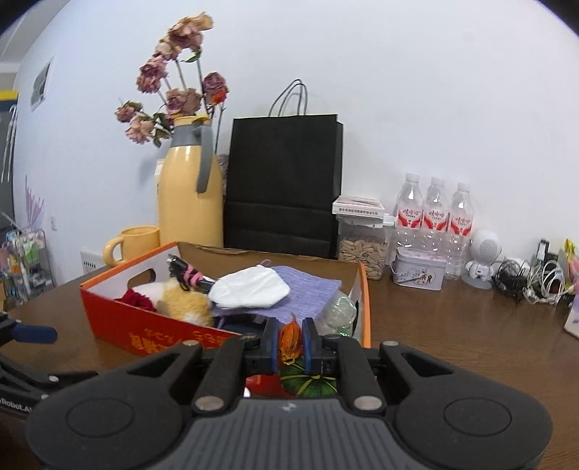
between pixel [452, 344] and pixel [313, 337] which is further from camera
Pixel [452, 344]
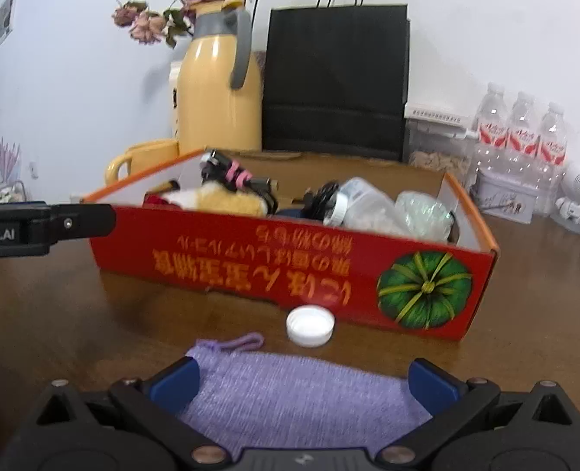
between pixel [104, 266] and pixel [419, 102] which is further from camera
Pixel [419, 102]
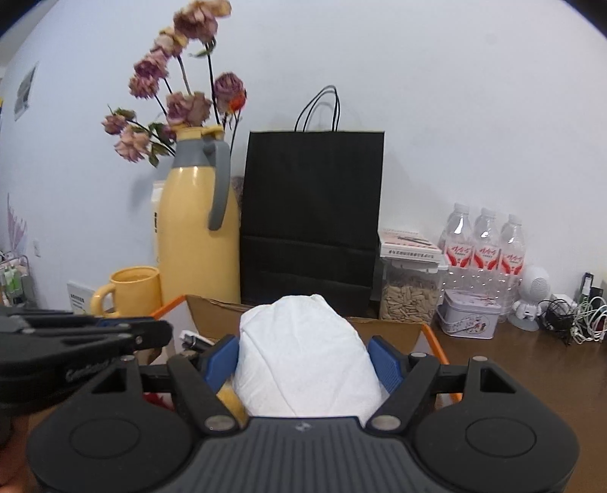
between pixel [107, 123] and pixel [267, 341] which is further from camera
Pixel [107, 123]
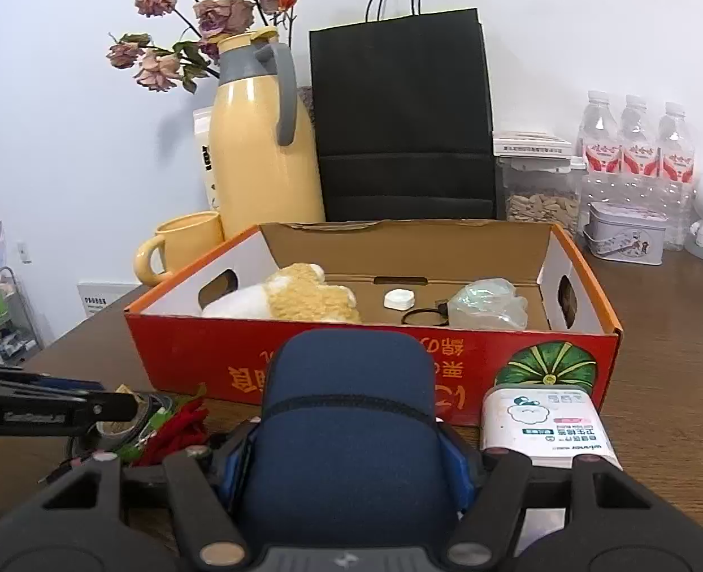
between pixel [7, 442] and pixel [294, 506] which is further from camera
Pixel [7, 442]
